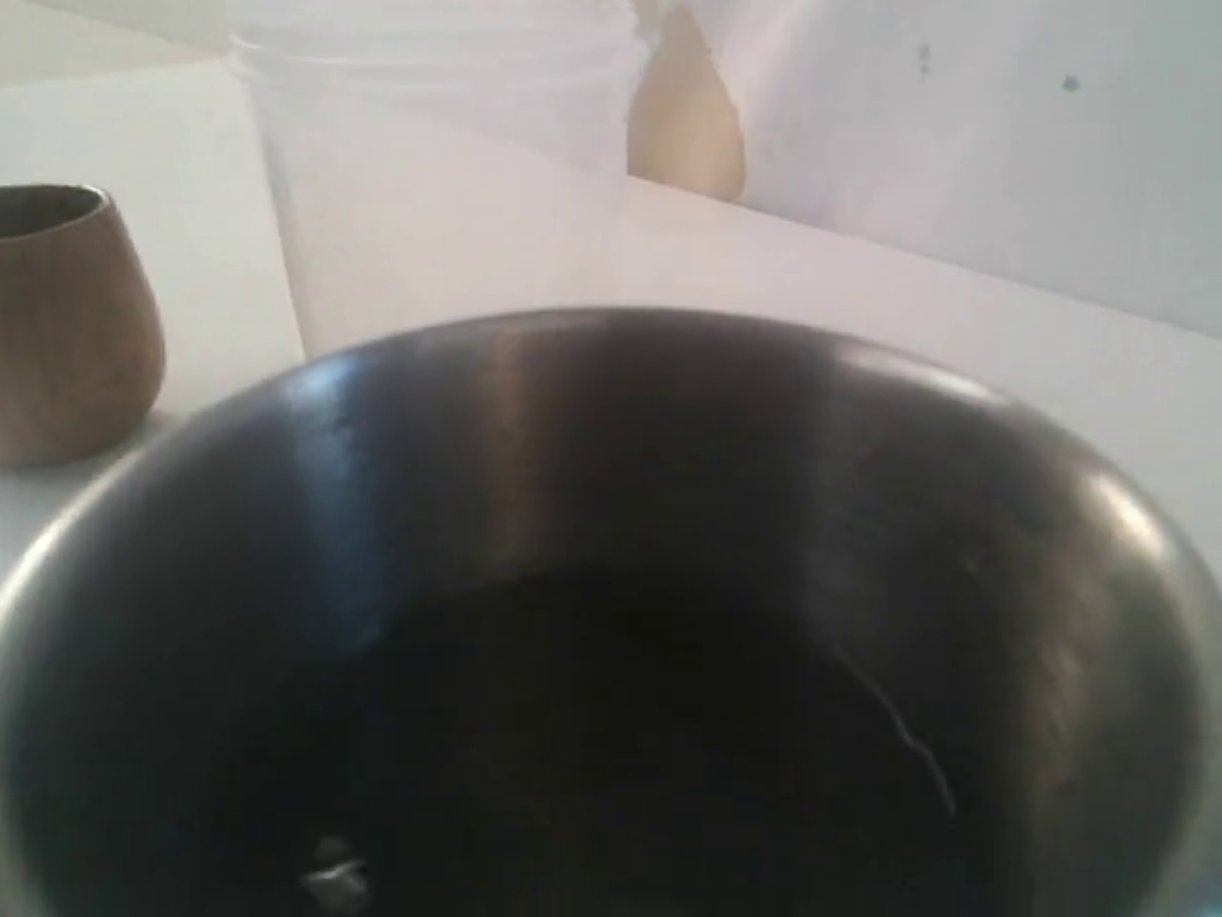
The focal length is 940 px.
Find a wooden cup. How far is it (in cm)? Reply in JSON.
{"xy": [83, 348], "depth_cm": 29.0}
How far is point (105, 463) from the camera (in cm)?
30.8
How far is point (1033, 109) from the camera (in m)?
0.415
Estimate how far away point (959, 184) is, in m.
0.450
